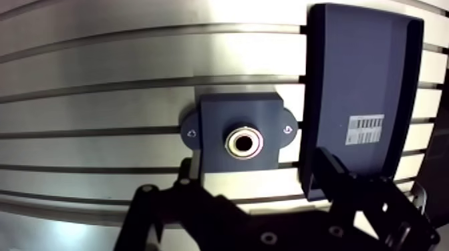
1. 4 cm: is the housing wider than that?
yep
2. Tell me the actual length of the housing.
approx. 11.9 cm
3. From where this photo was taken, how far away is the dark-blue tray?
approx. 23.2 cm
4. what depth is the bearing at
approx. 23.7 cm
